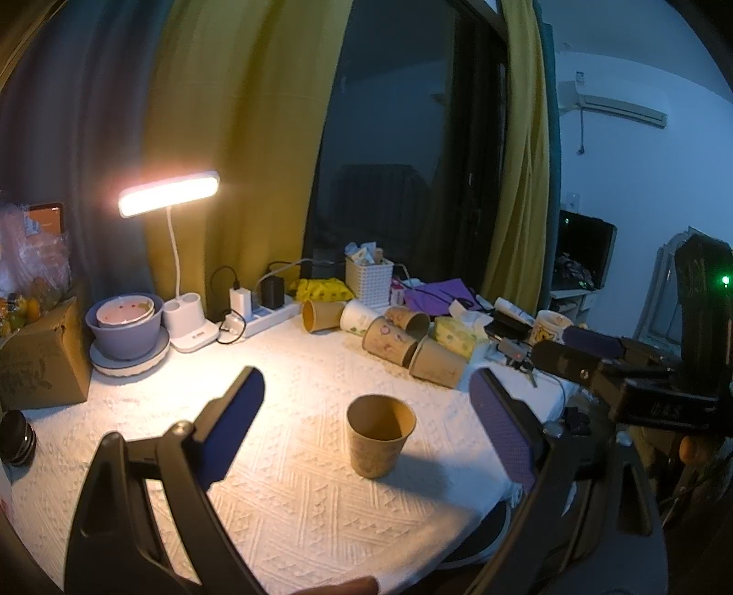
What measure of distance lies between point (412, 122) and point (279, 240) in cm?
81.4

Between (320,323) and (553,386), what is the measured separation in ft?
1.622

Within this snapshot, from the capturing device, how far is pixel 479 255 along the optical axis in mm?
1236

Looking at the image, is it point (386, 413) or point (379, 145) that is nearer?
point (386, 413)

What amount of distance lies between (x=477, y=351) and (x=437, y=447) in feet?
0.790

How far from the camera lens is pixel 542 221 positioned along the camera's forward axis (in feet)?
3.563

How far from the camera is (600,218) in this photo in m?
1.448

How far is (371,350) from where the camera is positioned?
510mm

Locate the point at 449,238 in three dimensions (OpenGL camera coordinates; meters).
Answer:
(0.404, 0.278, -1.293)

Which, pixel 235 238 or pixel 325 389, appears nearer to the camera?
pixel 325 389

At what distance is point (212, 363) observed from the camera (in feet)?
1.424

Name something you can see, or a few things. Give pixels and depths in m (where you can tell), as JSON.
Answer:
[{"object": "cardboard box", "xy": [41, 362]}, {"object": "brown paper cup", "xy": [380, 435]}, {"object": "plate", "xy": [131, 368], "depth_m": 0.329}, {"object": "power strip", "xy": [266, 316], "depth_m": 0.578}, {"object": "white basket", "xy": [369, 279], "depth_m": 0.701}, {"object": "lit desk lamp", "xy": [183, 321], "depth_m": 0.463}]

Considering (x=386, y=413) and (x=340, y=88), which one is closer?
(x=386, y=413)

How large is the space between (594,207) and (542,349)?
2.193m

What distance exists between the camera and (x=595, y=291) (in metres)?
1.374

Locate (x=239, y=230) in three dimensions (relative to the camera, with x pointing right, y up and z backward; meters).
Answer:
(-0.266, 0.139, -0.540)

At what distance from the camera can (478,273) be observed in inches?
49.82

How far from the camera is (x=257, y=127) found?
458mm
